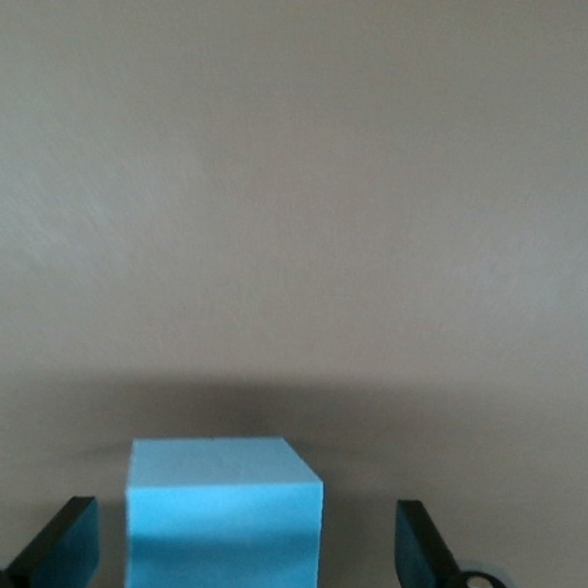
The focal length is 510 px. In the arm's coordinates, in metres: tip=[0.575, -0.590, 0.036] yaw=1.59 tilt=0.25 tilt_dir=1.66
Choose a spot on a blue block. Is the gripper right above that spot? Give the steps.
Blue block: at (226, 511)
Spot straight below the gripper: (248, 509)
Offset right in the image ≈ -0.009 m
Offset up in the image ≈ 0.004 m
Image right, in the arm's axes = (cos(yaw), sin(yaw)) = (cos(1.59), sin(1.59)) = (-0.019, 1.000)
Image up, in the arm's axes = (-sin(yaw), cos(yaw)) = (-1.000, -0.019)
Move = offset right × image right + offset up × image up = -0.009 × (-0.019, 1.000) + 0.004 × (-1.000, -0.019) = (-0.004, -0.009) m
Goal = tip + move = (0.575, -0.590) + (-0.004, -0.009) = (0.571, -0.599) m
Distance to move = √((-0.004)² + (-0.009)²) = 0.010 m
Lined up (within 0.02 m)? 0.010 < 0.02, so yes
